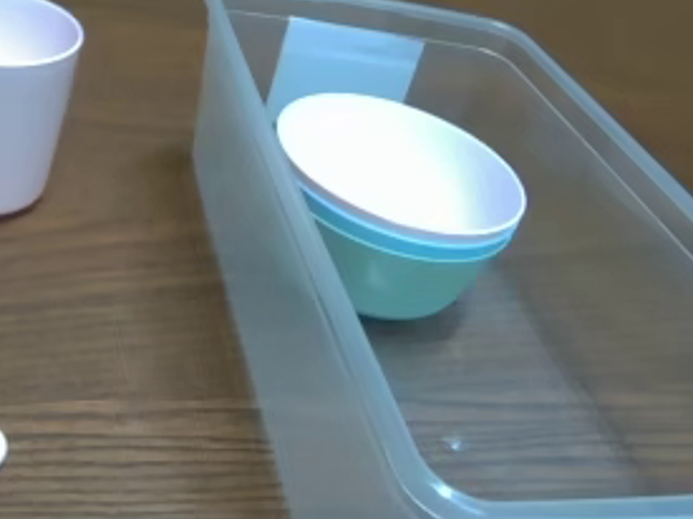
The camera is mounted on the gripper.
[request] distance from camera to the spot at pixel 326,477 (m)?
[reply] 0.244 m
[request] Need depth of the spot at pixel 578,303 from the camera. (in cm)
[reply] 40.1 cm
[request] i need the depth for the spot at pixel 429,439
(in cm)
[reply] 33.9 cm
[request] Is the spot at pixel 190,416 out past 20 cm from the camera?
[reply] yes
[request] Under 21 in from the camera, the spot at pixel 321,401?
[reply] yes
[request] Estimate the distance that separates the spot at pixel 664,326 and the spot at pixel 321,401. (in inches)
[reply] 7.0 in
